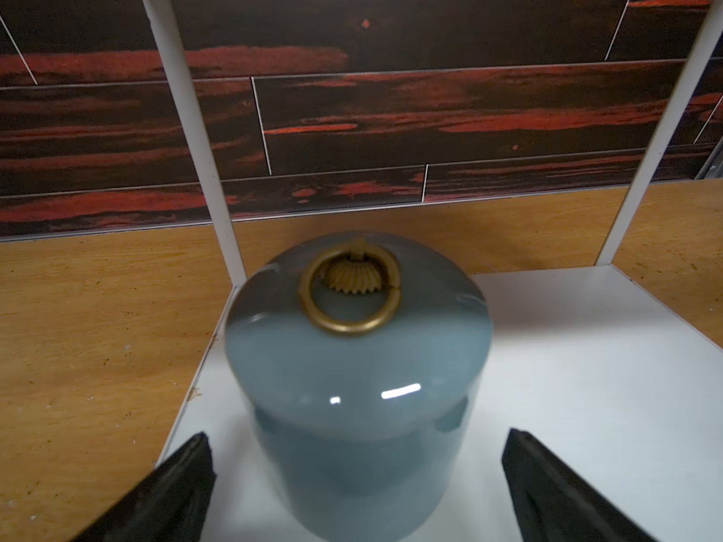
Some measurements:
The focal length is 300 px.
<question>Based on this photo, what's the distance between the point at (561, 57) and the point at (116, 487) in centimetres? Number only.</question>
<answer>55.9</answer>
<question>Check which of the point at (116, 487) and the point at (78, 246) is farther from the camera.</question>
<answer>point at (78, 246)</answer>
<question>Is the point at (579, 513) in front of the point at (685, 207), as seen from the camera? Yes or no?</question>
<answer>yes</answer>
